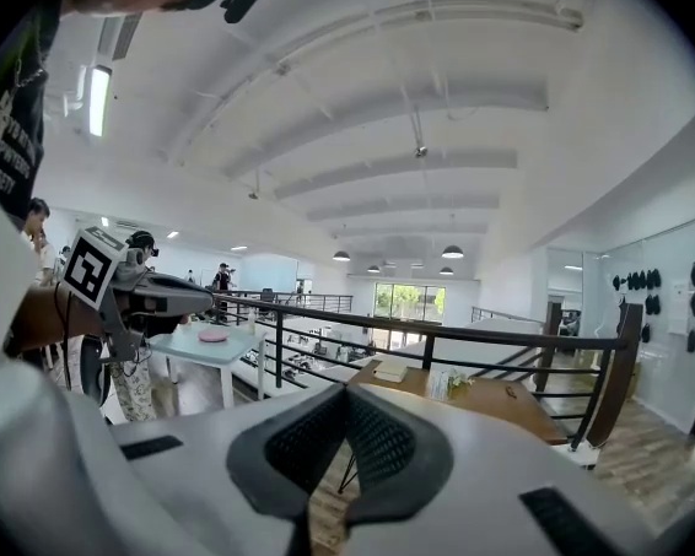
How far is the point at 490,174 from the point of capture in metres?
2.974

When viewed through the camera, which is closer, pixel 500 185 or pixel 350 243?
pixel 500 185

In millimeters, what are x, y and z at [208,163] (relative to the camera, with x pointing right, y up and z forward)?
(-2919, 2446, 3064)

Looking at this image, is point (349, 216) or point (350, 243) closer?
point (349, 216)

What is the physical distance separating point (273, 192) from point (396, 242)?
4232 mm

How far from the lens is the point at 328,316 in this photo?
1502 mm

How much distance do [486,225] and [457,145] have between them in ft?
10.900

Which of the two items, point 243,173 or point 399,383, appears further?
point 243,173

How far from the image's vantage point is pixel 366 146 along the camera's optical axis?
2999 mm

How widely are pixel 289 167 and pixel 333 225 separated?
8.816 feet

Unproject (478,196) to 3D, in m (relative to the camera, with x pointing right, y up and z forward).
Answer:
(3.191, 2.034, 3.832)

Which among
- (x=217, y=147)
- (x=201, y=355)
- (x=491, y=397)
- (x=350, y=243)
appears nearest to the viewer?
(x=491, y=397)

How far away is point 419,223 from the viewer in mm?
5559

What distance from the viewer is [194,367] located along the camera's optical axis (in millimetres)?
1958

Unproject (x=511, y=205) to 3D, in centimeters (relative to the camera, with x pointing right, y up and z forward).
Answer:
(341.3, 157.2, 301.7)

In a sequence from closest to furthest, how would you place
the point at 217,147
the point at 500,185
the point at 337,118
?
the point at 337,118
the point at 217,147
the point at 500,185

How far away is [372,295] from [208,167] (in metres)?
5.884

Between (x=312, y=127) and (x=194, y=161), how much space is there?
8.652ft

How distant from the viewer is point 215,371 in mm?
1996

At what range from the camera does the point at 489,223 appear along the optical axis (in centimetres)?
457.7

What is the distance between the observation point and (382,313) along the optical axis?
6312 mm

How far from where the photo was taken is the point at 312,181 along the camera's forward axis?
415.6cm

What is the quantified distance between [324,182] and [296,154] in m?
0.973
